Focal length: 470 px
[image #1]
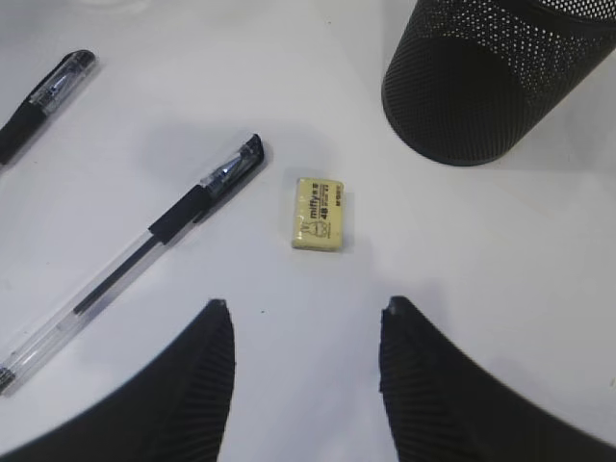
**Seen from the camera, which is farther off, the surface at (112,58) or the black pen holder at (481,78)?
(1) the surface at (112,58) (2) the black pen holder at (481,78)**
1

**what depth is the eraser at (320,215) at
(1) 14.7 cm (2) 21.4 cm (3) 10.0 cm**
2

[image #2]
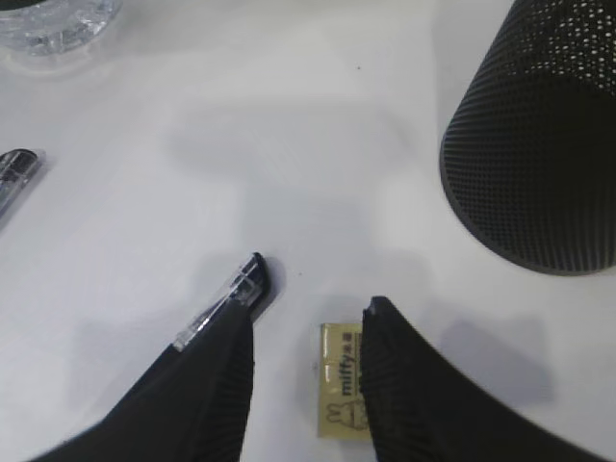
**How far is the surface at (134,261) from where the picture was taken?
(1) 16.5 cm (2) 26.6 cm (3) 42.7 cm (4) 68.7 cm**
1

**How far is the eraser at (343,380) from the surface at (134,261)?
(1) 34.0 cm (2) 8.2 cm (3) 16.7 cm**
2

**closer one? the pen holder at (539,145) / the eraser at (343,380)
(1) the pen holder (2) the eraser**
1

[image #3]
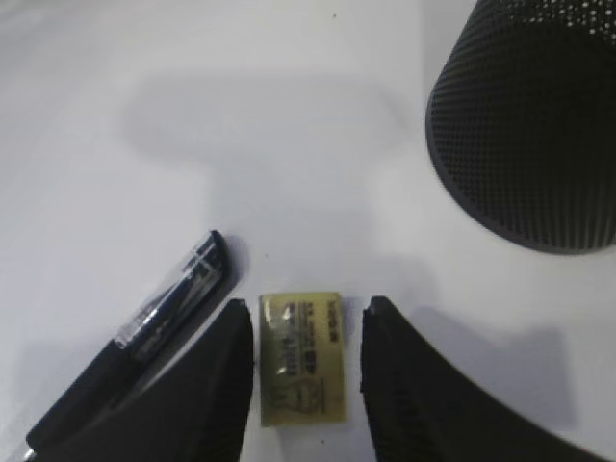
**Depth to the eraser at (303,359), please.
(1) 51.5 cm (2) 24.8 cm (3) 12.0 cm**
3

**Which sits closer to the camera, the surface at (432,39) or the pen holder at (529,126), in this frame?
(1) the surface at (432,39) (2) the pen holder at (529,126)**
2

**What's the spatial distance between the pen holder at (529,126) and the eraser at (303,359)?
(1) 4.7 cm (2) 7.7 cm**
2

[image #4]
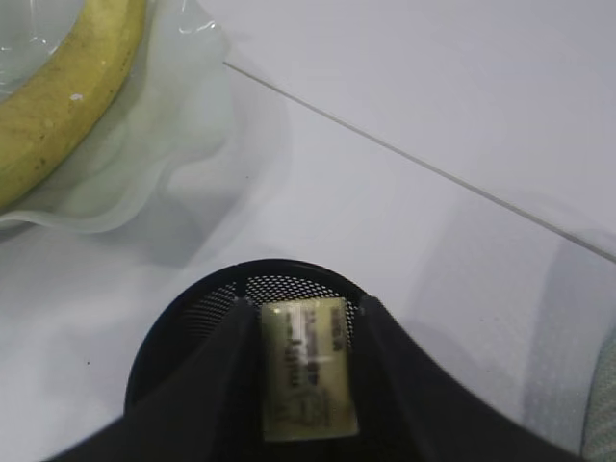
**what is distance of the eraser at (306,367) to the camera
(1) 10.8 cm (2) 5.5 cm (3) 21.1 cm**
1

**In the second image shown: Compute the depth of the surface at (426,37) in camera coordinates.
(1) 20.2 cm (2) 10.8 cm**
1

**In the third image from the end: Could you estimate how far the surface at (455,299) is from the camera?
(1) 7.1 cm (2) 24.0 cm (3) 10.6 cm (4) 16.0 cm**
4

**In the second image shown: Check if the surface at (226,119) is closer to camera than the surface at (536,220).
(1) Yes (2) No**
2

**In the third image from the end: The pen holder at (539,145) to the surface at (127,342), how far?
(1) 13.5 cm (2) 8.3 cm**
1

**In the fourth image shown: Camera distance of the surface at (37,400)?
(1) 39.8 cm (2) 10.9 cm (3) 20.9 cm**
3

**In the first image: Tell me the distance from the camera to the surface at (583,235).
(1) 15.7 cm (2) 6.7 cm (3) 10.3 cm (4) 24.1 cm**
4

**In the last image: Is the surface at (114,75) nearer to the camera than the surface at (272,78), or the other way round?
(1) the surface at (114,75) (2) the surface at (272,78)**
1

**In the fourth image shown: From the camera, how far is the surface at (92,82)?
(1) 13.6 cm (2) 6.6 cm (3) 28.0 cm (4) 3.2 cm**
3

